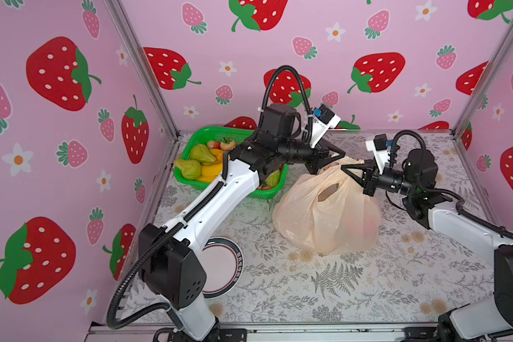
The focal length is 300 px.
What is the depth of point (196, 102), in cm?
115.6
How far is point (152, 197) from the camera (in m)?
1.09
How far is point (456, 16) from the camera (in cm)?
92.3
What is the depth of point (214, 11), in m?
0.91
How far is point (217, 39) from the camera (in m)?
0.98
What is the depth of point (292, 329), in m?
0.79
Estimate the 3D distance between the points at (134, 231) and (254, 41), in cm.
73.9
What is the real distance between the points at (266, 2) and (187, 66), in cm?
36.3
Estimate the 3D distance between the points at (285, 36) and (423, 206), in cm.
67.5
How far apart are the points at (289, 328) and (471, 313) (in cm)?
44.3
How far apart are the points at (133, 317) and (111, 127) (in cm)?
61.8
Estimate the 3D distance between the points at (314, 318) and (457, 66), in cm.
94.6
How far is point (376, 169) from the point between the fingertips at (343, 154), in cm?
8.7
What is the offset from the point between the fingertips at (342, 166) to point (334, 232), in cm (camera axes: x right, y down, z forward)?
-1.8, 18.3, 2.1
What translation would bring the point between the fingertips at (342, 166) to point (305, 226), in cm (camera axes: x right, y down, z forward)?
-10.0, 16.6, 2.4
